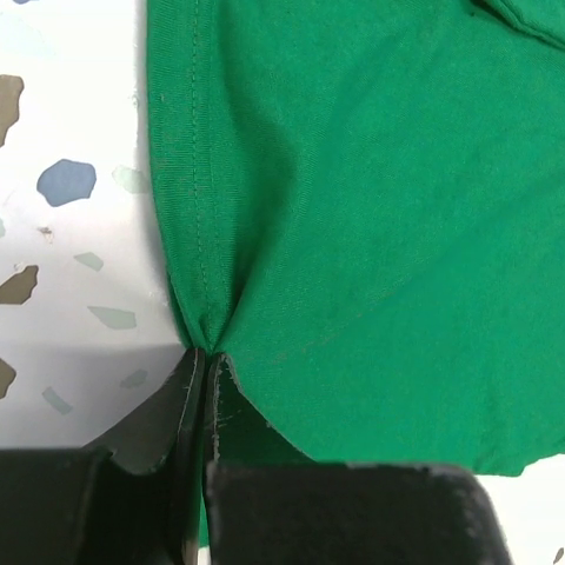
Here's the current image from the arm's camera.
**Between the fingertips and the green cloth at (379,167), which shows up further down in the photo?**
the fingertips

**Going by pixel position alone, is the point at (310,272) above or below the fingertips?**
above

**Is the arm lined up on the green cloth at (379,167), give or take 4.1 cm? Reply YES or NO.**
NO

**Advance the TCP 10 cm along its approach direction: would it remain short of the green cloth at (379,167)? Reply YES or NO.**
NO

